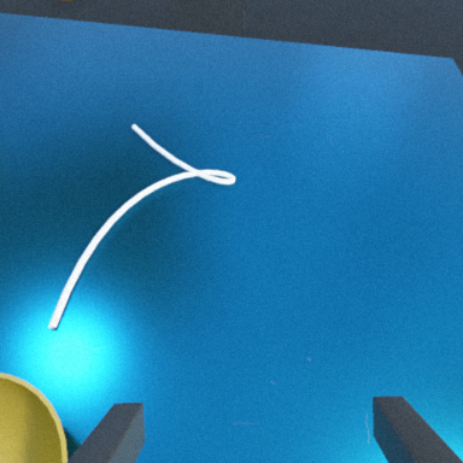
[request] What's the approach-axis offset to the surface at (200, 160) from the fingertips? Round it. Say it as you would aloud.
[reply] Thirty-seven centimetres
[request] L/R offset to the surface at (302, 201) from the tips? Round it. Say it as you would aloud.
[reply] Right by six centimetres
[request] Test item: indicate whether the surface at (16, 357) is located left or right of the gripper.
[reply] Left
[request] From where this photo was taken, how far away is the surface at (16, 357)? Round it. Say it as you would aloud.
[reply] Thirty-one centimetres
[request] Compute the distance along the gripper's forward axis from the finger tips to the surface at (302, 201). Round it. Say it as you would aloud.
[reply] Thirty-three centimetres
[request] To aim at the surface at (200, 160), where should the TCP go, across and up or down? Round it. Say it as you would aloud.
[reply] Left by seven centimetres and up by thirteen centimetres
